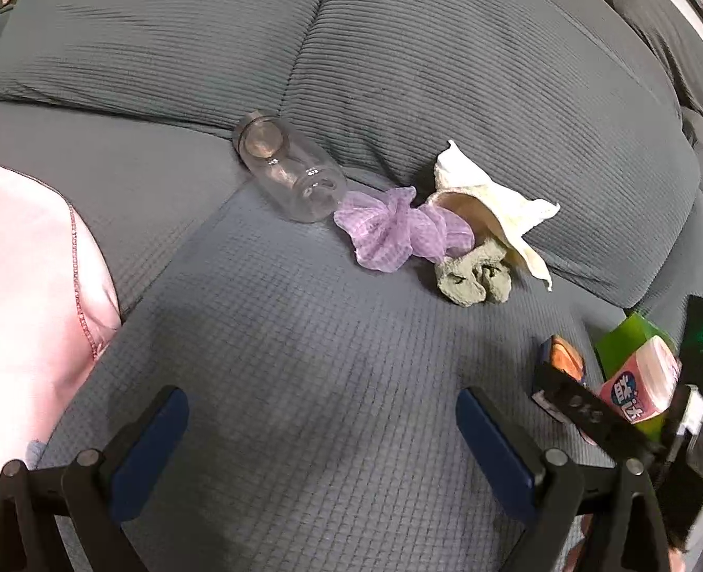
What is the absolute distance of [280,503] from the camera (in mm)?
133

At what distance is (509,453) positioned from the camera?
73 millimetres

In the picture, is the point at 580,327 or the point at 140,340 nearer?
the point at 140,340

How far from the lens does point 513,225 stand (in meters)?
0.331

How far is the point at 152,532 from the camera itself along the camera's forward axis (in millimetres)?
99

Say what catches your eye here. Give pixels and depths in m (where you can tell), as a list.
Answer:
- green box [624,344]
- olive-grey cloth [474,276]: 0.272 m
- clear plastic jar [288,171]
- purple mesh cloth [393,229]
- cream towel [487,200]: 0.229 m
- pink tissue canister [640,384]

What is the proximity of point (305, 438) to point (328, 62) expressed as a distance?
1.188 feet

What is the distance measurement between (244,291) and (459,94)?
295 mm

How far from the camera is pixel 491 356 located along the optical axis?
0.814 ft

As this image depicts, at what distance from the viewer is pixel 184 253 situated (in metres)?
0.219

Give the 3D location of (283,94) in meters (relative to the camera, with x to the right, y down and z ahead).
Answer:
(-0.076, -0.229, 0.329)

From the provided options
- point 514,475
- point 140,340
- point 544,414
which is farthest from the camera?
point 544,414

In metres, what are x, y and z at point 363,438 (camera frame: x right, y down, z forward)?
(0.008, 0.088, 0.172)

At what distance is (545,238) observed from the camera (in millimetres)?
364

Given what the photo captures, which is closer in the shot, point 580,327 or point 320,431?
point 320,431

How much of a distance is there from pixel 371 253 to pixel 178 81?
298mm

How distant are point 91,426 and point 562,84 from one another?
51.9 cm

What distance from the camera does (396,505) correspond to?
0.491 ft
